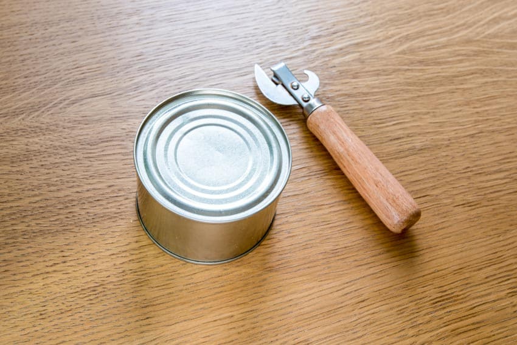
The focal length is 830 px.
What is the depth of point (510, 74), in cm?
65.4
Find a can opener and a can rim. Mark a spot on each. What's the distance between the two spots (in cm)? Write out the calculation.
Can opener: at (342, 147), depth ~ 56.8 cm
Can rim: at (238, 97), depth ~ 54.7 cm
Gap across the image ~ 7.8 cm
Depth gap = 56.8 - 54.7 = 2.1 cm
Distance = sqrt(gap across the image**2 + depth gap**2) = sqrt(7.8**2 + 2.1**2) = 8.1 cm
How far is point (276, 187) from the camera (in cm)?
51.8
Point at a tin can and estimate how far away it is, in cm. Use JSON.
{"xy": [209, 174], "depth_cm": 51.6}
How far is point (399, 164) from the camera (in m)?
0.59
